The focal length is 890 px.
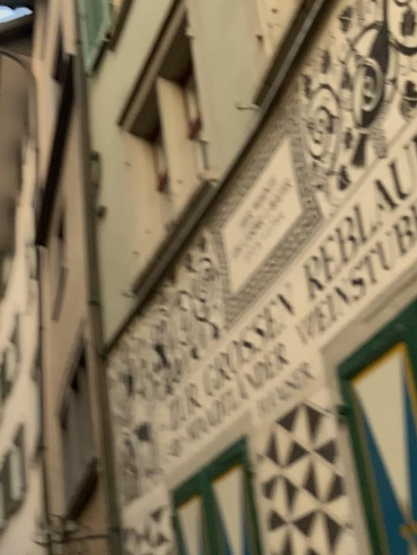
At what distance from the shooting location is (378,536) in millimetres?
3589

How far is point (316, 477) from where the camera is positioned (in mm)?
4154

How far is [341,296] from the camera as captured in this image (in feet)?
13.0

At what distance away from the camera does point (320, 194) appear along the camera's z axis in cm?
419

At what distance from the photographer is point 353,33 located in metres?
3.86

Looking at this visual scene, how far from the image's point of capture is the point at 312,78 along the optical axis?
14.1 feet

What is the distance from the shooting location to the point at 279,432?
4541 millimetres
